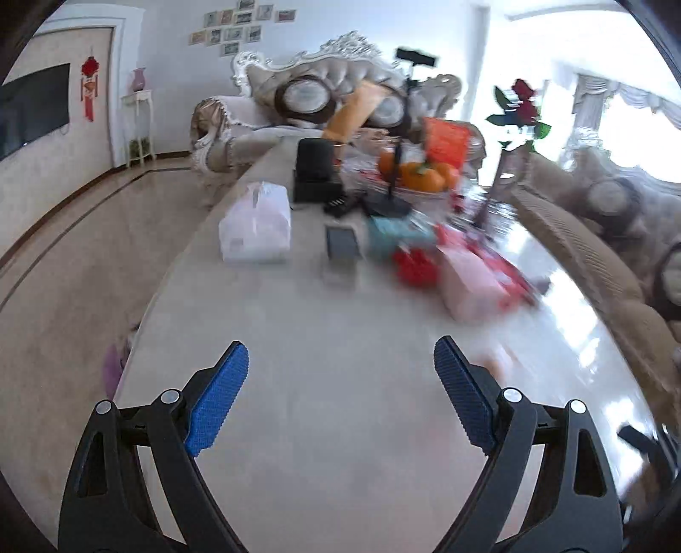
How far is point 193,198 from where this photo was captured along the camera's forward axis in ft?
5.667

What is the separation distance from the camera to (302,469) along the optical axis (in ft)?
0.495

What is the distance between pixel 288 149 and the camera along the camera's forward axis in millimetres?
861

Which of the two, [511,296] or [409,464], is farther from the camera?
[511,296]

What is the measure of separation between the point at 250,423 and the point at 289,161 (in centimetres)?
72.4

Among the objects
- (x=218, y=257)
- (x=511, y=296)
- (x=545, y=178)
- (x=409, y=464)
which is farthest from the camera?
(x=545, y=178)

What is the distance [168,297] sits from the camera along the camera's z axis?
262mm

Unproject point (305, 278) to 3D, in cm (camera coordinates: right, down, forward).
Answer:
(-4.2, 0.3, 32.1)

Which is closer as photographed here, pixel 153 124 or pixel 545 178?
pixel 545 178

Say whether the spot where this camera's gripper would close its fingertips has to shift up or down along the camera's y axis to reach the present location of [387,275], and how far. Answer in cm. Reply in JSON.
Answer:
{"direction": "up", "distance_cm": 3.6}

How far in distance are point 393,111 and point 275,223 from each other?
156.1 cm

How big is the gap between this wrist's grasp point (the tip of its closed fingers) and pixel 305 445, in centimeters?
10.3

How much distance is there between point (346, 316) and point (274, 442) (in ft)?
0.499

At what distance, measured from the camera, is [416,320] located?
28.6cm

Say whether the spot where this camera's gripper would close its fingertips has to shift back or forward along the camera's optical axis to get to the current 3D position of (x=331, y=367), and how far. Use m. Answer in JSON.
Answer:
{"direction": "forward", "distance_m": 0.098}

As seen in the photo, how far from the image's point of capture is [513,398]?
62 mm

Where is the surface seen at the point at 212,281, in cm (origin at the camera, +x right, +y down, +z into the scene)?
(-15.6, 0.6, 29.4)

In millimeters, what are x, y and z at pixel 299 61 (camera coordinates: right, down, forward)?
(-313, -1635, 1476)

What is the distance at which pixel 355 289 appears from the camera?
1.042 feet

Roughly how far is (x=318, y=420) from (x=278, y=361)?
0.066m

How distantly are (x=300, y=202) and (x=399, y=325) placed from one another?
325 mm

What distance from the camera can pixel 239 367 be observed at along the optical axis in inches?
3.87

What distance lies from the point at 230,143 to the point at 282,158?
2.269 feet

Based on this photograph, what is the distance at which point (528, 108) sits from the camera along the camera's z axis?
33.1cm

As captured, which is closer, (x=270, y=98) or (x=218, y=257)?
(x=218, y=257)

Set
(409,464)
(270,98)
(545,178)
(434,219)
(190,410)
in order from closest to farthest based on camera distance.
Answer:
(190,410), (409,464), (434,219), (545,178), (270,98)

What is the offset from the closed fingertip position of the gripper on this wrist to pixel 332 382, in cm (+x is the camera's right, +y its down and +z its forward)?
(-0.7, 5.8, 8.5)
